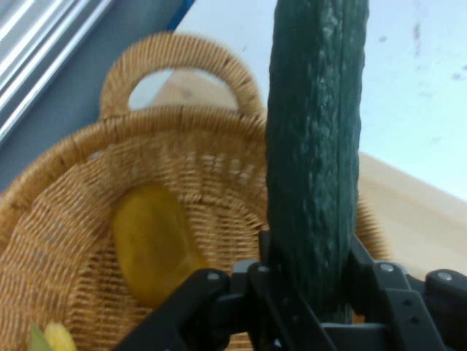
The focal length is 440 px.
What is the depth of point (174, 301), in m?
0.12
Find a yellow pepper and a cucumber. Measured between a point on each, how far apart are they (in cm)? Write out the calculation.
Yellow pepper: at (149, 241), depth ≈ 28.5 cm
Cucumber: at (315, 153), depth ≈ 13.9 cm
Offset across the image ≈ 9.4 cm
Depth offset = 28.5 - 13.9 = 14.6 cm
Total distance = √(offset across the image² + depth offset²) = √(9.4² + 14.6²) = 17.4 cm
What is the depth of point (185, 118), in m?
0.30
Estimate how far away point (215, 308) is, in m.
0.13
